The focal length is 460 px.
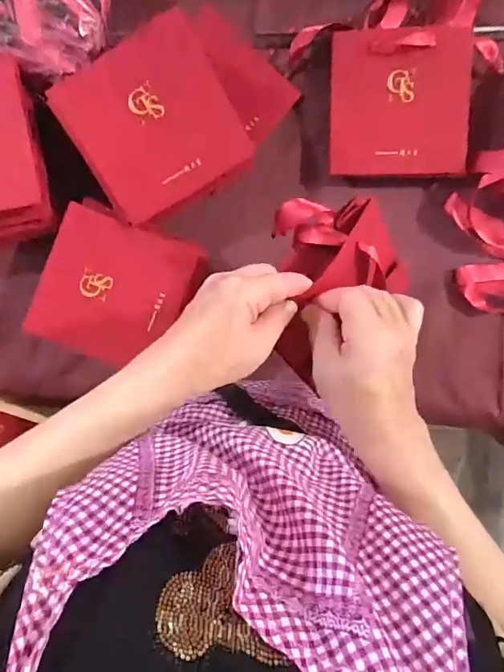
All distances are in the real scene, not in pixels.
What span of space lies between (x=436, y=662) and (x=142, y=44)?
0.484 meters

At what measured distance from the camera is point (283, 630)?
19.2cm

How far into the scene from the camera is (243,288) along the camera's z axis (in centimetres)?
29.9

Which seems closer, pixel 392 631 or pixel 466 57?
pixel 392 631

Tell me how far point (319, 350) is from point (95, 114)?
0.302 meters

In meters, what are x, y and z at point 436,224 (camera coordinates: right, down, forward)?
(0.202, -0.122, 0.503)

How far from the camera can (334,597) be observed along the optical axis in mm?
204

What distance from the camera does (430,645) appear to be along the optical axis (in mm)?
197

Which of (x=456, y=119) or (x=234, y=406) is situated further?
(x=456, y=119)

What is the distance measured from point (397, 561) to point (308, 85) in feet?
1.567

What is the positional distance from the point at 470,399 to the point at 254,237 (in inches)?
11.90

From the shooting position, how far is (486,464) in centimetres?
130.2

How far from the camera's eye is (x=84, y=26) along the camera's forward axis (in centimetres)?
45.2

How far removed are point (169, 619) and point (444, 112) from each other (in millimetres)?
516

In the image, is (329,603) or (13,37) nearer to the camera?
(329,603)

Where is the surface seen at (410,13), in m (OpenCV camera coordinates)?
(0.174, -0.355, 0.503)

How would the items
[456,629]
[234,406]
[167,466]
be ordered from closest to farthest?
[456,629] → [167,466] → [234,406]

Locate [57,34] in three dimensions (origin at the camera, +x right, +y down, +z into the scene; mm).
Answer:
(-189, -292, 445)

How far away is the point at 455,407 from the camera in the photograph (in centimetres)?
51.1

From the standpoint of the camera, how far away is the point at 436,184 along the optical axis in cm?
49.5

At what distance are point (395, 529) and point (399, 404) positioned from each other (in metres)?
0.089

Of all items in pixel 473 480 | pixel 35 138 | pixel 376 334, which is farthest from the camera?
pixel 473 480

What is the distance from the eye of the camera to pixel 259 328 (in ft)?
1.022
